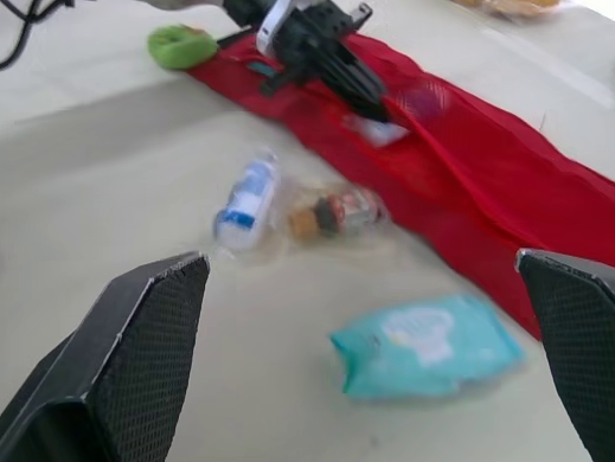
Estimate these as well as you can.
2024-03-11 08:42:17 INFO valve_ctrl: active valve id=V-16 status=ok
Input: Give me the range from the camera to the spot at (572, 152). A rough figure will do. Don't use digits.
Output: three hundred ninety-five millimetres
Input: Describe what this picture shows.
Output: A robot gripper's dark fingers frame a pale surface holding a teal packet, a small white and blue item, a clear bag with something brownish inside, and a long strip of red fabric where another black gripper is reaching in, with a green object nearby.
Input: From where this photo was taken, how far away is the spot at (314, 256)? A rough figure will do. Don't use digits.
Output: two hundred ninety-seven millimetres
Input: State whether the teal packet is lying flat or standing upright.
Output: The teal packet is lying flat on the surface.
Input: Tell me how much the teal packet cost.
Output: I can't tell the price of the teal packet from this photo.
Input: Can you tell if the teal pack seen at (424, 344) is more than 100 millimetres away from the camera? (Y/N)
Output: Y
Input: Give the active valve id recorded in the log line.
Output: The active valve id is V-16.
